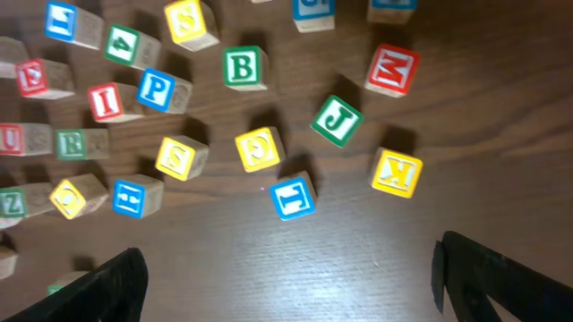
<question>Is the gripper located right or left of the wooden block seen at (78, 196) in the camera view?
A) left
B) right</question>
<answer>B</answer>
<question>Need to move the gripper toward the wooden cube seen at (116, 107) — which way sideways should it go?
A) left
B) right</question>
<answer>A</answer>
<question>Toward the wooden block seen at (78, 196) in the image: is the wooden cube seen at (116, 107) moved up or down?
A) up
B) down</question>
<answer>B</answer>
